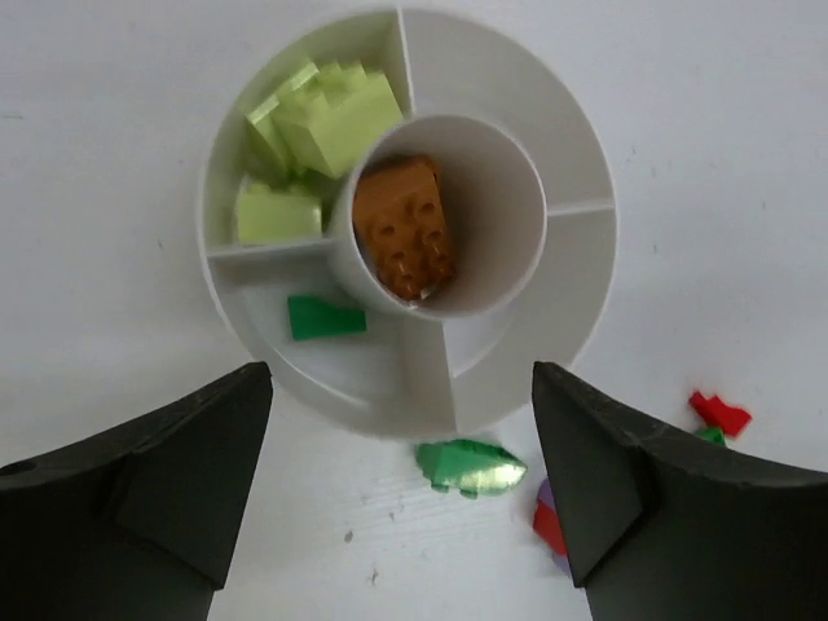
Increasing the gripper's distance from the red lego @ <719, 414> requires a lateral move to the left.
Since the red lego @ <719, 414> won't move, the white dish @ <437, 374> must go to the right in the image to meet it.
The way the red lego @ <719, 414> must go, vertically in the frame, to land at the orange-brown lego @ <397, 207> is up.
